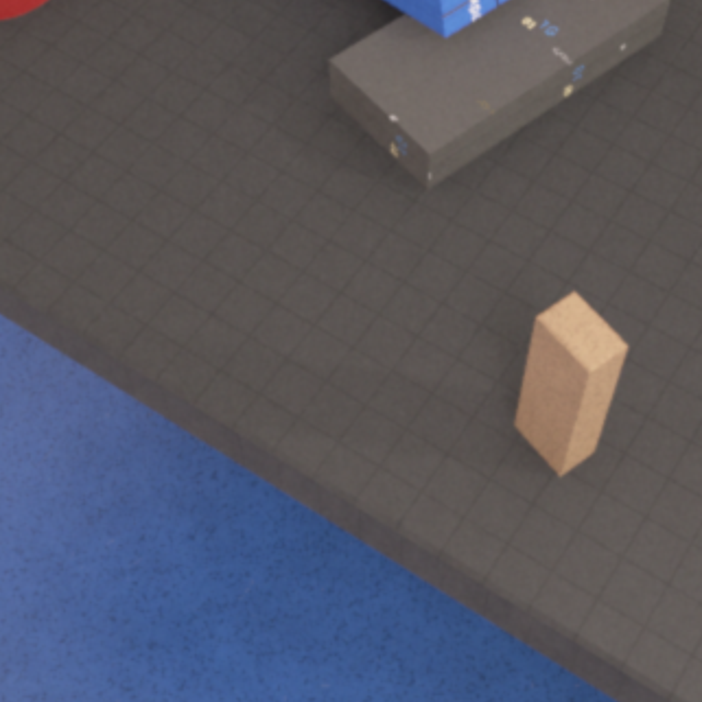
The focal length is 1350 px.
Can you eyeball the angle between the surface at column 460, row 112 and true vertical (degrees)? around 90°
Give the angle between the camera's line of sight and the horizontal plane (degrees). around 60°
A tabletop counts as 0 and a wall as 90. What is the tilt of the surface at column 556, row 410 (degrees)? around 90°
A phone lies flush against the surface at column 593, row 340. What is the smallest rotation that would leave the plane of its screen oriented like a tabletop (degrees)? around 0°
